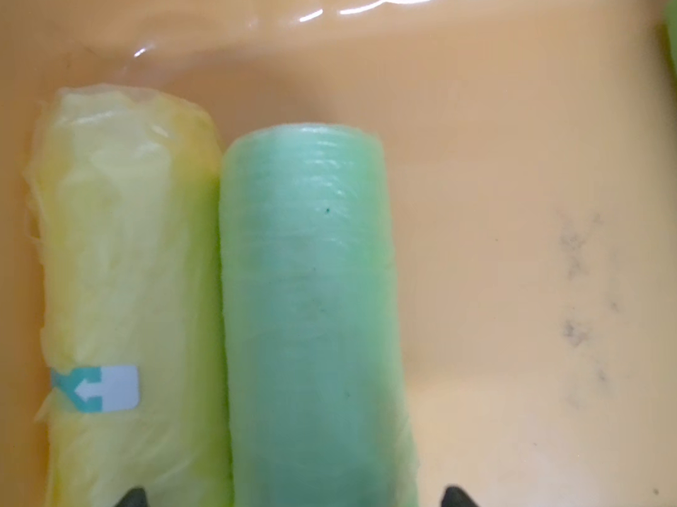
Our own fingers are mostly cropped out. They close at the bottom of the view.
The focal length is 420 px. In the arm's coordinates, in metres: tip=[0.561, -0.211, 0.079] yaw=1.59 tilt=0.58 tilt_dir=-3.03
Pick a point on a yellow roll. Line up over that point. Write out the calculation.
Yellow roll: pixel (125, 164)
Going straight down, the gripper lands at: (304, 452)
Gap right in the picture ≈ -0.042 m
Gap up in the picture ≈ 0.074 m
Picture right, in the arm's axes = (cos(yaw), sin(yaw)) = (cos(1.59), sin(1.59)) = (-0.019, 1.000)
Picture up, in the arm's axes = (-sin(yaw), cos(yaw)) = (-1.000, -0.019)
Move = gap right × picture right + gap up × picture up = -0.042 × (-0.019, 1.000) + 0.074 × (-1.000, -0.019) = (-0.073, -0.043) m
New position = tip + move = (0.561, -0.211) + (-0.073, -0.043) = (0.488, -0.254) m
Length of the move = √((-0.073)² + (-0.043)²) = 0.085 m
Lined up before the move (within 0.02 m)? 0.085 ≥ 0.02, so no
